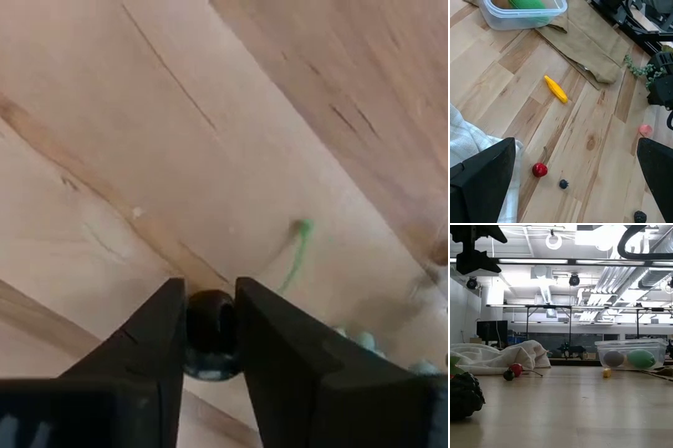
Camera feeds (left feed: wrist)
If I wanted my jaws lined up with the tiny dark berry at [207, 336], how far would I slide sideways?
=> left: 2 mm
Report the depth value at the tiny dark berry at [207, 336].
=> approx. 110 mm
